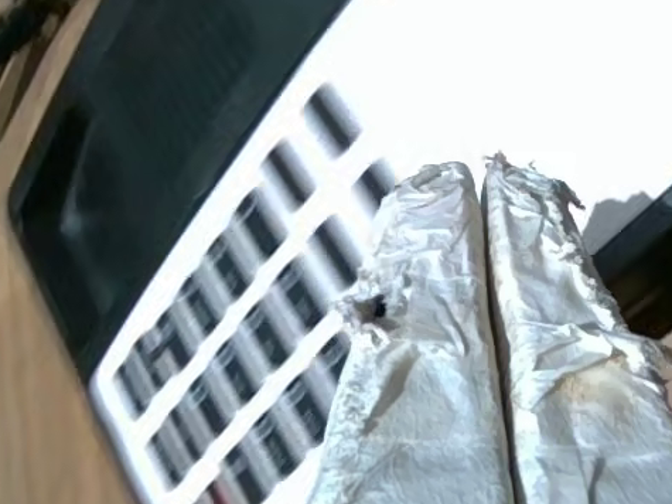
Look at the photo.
Q1. Could you check if the spot at (596, 474) is closer to the camera than 0.055 m? (yes/no)
A1. No

Q2. How far is the spot at (596, 474) from the spot at (31, 273) (m)? Just the number.
A2. 0.25

Q3. Tell me the distance from the camera to the spot at (31, 273). Report lengths in m. Just the number.
A3. 0.30

Q4. Give me the range from the camera to the spot at (242, 26). Report lengths in m. Just the number.
A4. 0.21

Q5. Compute the depth of the spot at (246, 378) in camera coordinates. Report lengths in m. Just the number.
A5. 0.22

Q6. what's the real distance the spot at (19, 181) to the spot at (246, 378)
Report lengths in m. Just the number.
A6. 0.12

Q7. The spot at (27, 416) and the spot at (19, 181): which one is nearer to the camera?
A7. spot at (19, 181)

Q8. how far away is the spot at (357, 3) from the camera in this shot
Report lengths in m. Just the number.
A8. 0.19

